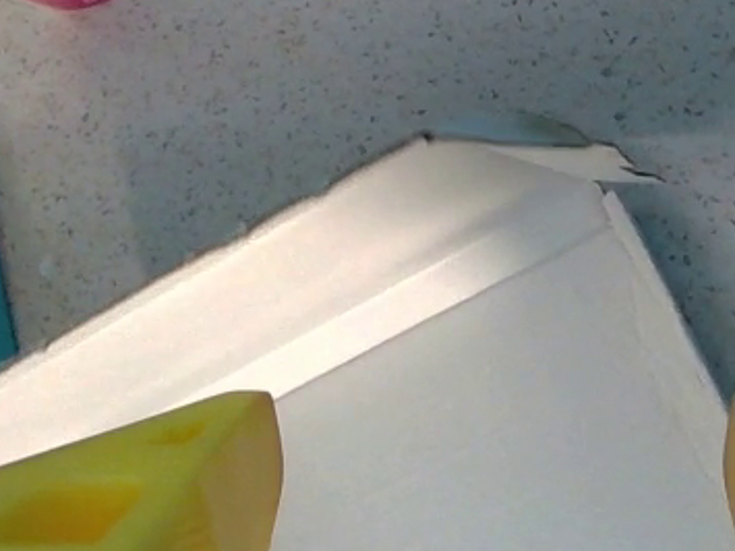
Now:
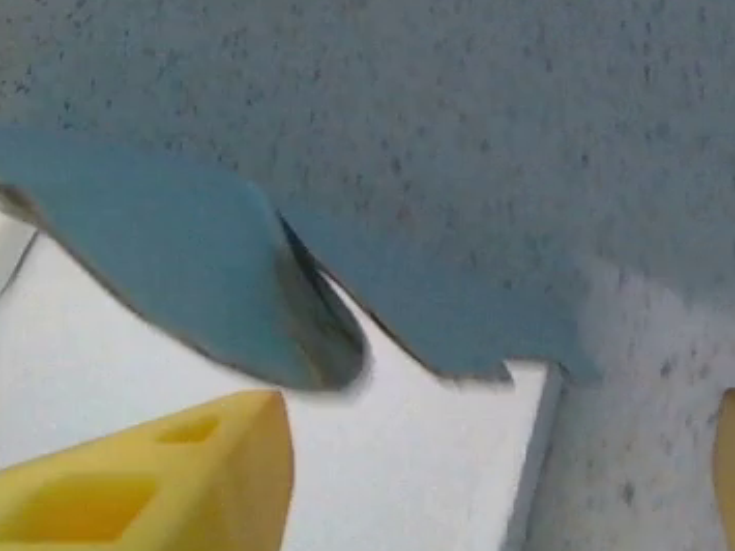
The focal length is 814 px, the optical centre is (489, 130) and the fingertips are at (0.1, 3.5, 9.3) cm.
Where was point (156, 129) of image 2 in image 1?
[175, 189]
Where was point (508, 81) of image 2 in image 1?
[423, 60]
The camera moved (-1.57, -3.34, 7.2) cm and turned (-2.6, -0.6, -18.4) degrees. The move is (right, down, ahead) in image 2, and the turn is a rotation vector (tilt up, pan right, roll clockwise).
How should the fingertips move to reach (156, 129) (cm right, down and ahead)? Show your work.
In image 1: (175, 189)
Lens distortion: small
Without the rotation = (175, 189) rotated by (2.6, 0.6, 18.4) degrees = (188, 52)
Disparity in y = 52 − 129 = -77 px
Pixels from centre = 52 − 130 = -78 px
Depth = (focal length × move down − pixels from centre × move ahead) / disparity = (814 × (-3.34) − (-78) × 7.2) / (-77) = (-2718.76 − (-561.6)) / (-77) = -2157.16 / (-77) = 28.0 cm
Right of the camera = (x − centre x) × depth / focal length = (156 − 489) × 28.0 / 814 = -11.5 cm
Down from the camera = (y − centre y) × depth / focal length = (129 − 130) × 28.0 / 814 = 0.0 cm
Offset = (right, down, depth) − fingertips = (-11.5, 0.0, 28.0) − (0.1, 3.5, 9.3) = (-11.6, -3.5, 18.7) cm
Would the fingertips close on that exact spot? no
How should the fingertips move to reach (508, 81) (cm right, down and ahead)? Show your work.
In image 1: (423, 60)
Lens distortion: small
Without the rotation = (423, 60) rotated by (2.6, 0.6, 18.4) degrees = (463, 7)
Disparity in y = 7 − 81 = -74 px
Pixels from centre = 7 − 130 = -123 px
Depth = (focal length × move down − pixels from centre × move ahead) / disparity = (814 × (-3.34) − (-123) × 7.2) / (-74) = (-2718.76 − (-885.6)) / (-74) = -1833.16 / (-74) = 24.8 cm
Right of the camera = (x − centre x) × depth / focal length = (508 − 489) × 24.8 / 814 = 0.6 cm
Down from the camera = (y − centre y) × depth / focal length = (81 − 130) × 24.8 / 814 = -1.5 cm
Offset = (right, down, depth) − fingertips = (0.6, -1.5, 24.8) − (0.1, 3.5, 9.3) = (0.5, -5.0, 15.5) cm
Would the fingertips close on that exact spot? no
